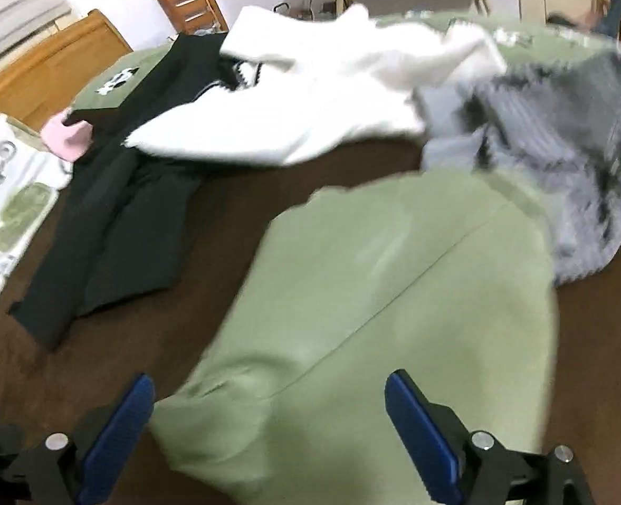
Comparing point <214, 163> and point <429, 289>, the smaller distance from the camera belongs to point <429, 289>.
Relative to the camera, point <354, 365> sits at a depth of 208 mm.
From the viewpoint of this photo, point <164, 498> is 206 mm away.
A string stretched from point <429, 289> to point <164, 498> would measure 288 mm.
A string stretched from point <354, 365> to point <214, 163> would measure 402 mm.
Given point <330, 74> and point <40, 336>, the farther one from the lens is point <330, 74>.
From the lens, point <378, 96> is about 461 mm away.
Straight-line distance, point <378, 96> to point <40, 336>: 617 mm.
